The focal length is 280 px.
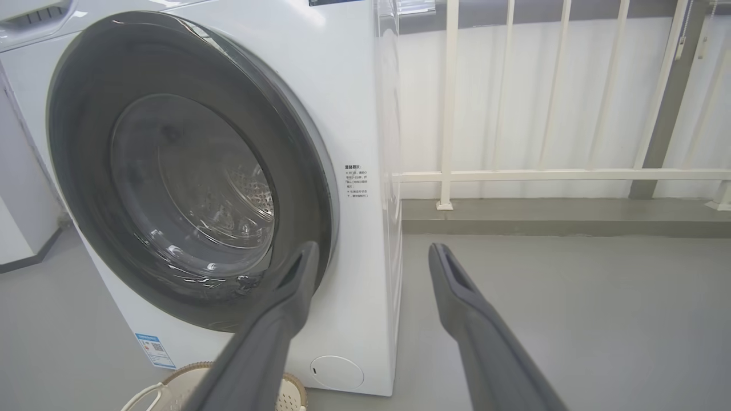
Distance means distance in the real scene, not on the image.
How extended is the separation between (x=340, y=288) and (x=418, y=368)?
313mm

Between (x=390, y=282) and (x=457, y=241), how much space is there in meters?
0.67

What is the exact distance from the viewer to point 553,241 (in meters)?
0.99

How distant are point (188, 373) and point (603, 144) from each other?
1.41m

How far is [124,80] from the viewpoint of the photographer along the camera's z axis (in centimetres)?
34.1

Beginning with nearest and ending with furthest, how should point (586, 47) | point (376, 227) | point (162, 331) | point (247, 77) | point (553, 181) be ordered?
1. point (247, 77)
2. point (376, 227)
3. point (162, 331)
4. point (586, 47)
5. point (553, 181)

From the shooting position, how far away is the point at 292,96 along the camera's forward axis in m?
0.33

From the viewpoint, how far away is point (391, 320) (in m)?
0.47

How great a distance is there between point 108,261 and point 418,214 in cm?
95.1

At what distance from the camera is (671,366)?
0.53 m

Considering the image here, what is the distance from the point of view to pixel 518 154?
1.09m

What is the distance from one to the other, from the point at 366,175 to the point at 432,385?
464 mm

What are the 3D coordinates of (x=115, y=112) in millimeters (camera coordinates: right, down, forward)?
(-339, -125, 377)

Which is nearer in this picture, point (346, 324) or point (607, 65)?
point (346, 324)

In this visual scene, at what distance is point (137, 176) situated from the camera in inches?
17.86

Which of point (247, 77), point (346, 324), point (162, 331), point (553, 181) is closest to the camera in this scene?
point (247, 77)

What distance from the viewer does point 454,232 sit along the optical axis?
43.29 inches

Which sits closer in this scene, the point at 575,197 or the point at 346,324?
the point at 346,324

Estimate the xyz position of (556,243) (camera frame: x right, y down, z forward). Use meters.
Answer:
(0.683, 0.140, 0.978)

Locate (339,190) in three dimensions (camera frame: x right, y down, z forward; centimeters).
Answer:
(-3.0, -1.7, 36.8)

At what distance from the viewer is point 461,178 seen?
1100mm

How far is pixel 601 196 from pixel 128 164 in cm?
153.7

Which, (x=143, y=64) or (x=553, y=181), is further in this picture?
(x=553, y=181)
